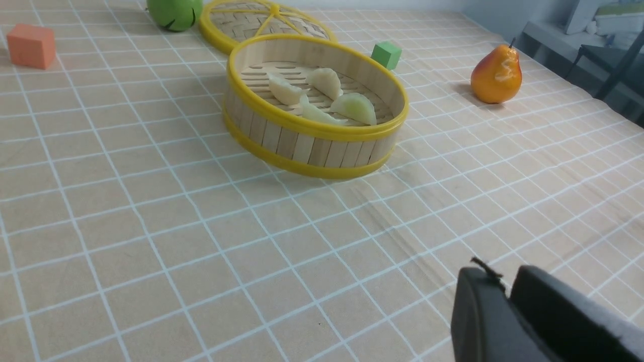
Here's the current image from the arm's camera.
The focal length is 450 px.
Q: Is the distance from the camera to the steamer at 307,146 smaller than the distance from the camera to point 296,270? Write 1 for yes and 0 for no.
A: 0
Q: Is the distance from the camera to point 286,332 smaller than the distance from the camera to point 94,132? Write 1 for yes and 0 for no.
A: 1
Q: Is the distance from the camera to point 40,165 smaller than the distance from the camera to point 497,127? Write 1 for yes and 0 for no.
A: 1
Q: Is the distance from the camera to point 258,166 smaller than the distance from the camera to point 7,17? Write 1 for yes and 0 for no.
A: 1
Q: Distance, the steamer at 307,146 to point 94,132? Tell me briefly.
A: About 0.217 m, straight-line.
